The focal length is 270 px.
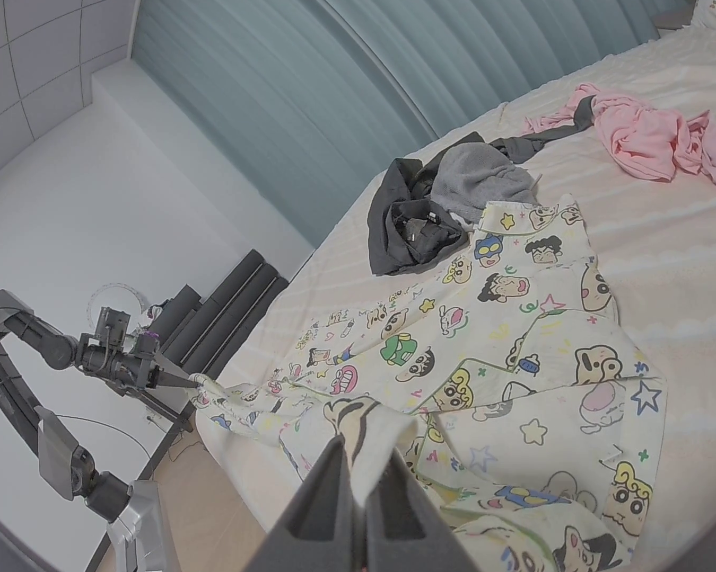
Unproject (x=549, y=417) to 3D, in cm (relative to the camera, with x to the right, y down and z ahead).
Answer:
(15.4, 10.4, 18.0)

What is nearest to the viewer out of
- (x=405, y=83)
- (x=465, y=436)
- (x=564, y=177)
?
(x=465, y=436)

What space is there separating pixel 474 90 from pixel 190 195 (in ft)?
7.582

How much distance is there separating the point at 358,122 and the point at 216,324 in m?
1.857

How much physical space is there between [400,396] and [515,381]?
0.402ft

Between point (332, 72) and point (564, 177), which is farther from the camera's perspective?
point (332, 72)

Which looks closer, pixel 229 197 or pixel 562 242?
pixel 562 242

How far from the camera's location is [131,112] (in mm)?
1714

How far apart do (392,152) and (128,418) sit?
9.526 feet

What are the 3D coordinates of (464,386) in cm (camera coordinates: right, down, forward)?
(9.6, 9.0, 23.0)

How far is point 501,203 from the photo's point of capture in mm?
354

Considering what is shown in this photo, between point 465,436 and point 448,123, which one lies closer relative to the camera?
point 465,436

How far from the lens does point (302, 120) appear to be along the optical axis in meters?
1.762

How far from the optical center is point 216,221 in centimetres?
227.5

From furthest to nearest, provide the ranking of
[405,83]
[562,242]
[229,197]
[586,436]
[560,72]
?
[229,197], [405,83], [560,72], [562,242], [586,436]

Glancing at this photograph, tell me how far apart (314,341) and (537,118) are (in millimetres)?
750

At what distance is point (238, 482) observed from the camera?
0.367 m

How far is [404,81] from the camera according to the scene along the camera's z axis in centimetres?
128.6

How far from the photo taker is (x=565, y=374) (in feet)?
0.609

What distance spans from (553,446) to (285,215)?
2746 millimetres

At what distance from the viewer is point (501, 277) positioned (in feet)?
1.014

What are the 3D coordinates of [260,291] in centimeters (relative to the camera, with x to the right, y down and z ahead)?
(-87.7, 5.0, 239.3)

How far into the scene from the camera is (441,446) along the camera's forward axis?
0.698ft
